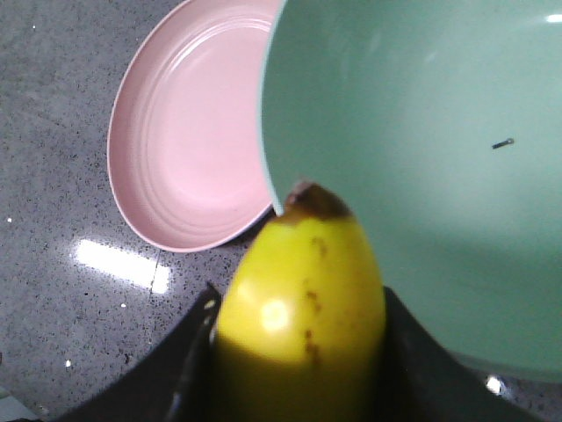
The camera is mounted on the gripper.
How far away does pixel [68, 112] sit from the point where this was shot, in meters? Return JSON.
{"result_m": 0.445}
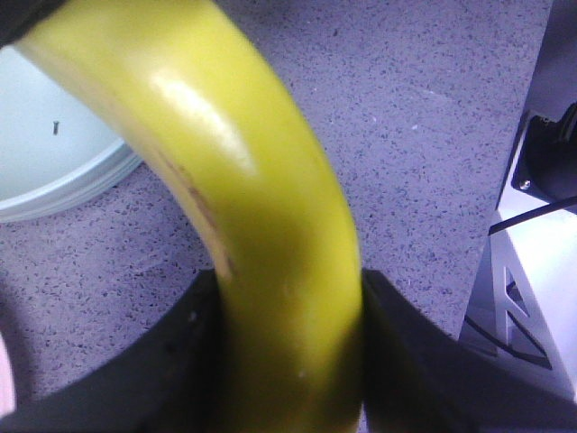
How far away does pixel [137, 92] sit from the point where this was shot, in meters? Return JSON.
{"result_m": 0.081}
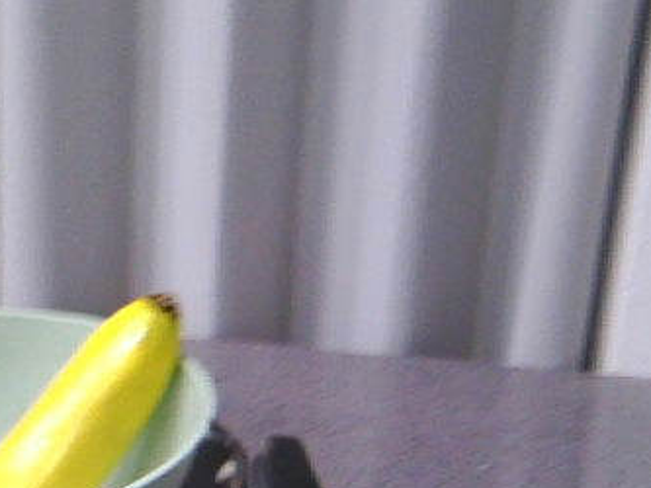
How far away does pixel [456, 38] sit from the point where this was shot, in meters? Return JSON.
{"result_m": 0.660}
